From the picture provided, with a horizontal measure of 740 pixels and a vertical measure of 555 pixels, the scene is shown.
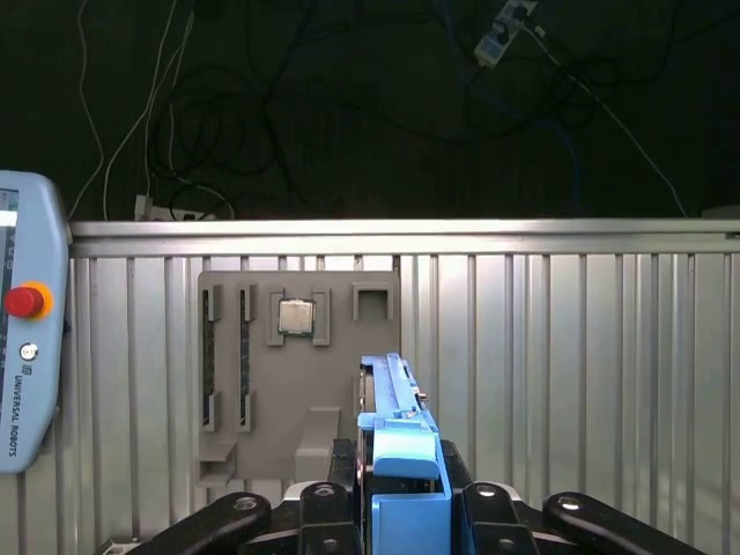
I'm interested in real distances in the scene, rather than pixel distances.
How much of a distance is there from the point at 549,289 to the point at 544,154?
97.5 centimetres

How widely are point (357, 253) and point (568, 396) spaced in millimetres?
271

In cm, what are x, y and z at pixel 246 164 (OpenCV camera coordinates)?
(-35.3, -34.0, 130.6)

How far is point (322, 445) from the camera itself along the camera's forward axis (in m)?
0.348

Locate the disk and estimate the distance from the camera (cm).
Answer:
(392, 399), 16.7 cm

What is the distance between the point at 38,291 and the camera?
1.416 feet

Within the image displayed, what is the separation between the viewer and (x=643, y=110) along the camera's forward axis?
1.327 m

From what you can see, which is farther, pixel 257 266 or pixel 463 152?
pixel 463 152

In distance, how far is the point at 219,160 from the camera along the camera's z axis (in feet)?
4.281

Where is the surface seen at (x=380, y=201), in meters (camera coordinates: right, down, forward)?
(0.031, -0.235, 1.316)

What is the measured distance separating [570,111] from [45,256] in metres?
1.346

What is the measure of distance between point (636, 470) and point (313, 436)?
360 millimetres

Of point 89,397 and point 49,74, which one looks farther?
point 49,74

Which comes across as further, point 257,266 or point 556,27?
point 556,27

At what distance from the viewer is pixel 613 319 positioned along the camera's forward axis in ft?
1.597

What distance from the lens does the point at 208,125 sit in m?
1.303

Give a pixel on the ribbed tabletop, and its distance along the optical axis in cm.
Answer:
[578,370], 48.6 cm

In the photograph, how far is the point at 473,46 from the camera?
1.308 metres

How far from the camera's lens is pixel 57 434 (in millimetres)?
477
